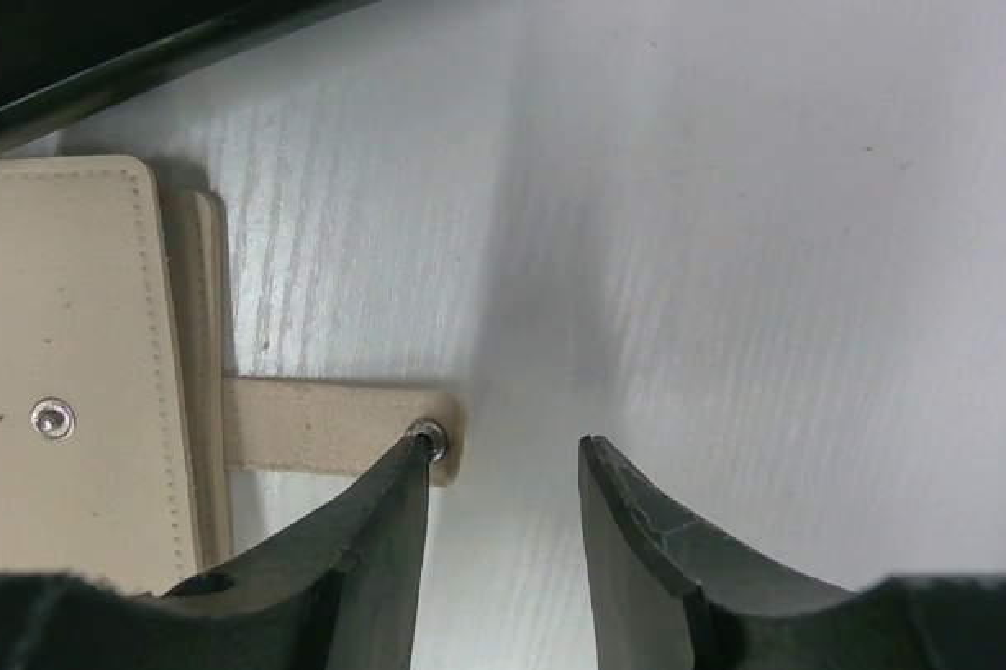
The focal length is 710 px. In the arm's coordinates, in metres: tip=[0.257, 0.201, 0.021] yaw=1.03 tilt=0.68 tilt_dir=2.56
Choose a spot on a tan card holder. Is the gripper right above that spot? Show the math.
Tan card holder: pixel (18, 330)
Where the gripper would land: (500, 428)
Gap right in the picture ≈ -0.105 m
Gap up in the picture ≈ 0.025 m
Picture right, in the arm's axes = (cos(yaw), sin(yaw)) = (cos(1.03), sin(1.03)) = (0.515, 0.857)
Picture up, in the arm's axes = (-sin(yaw), cos(yaw)) = (-0.857, 0.515)
Move = gap right * picture right + gap up * picture up = -0.105 * (0.515, 0.857) + 0.025 * (-0.857, 0.515) = (-0.075, -0.077) m
Goal = tip + move = (0.257, 0.201) + (-0.075, -0.077) = (0.182, 0.124) m
Distance to move = sqrt((-0.075)^2 + (-0.077)^2) = 0.107 m
Lined up (within 0.02 m)? 0.107 >= 0.02, so no
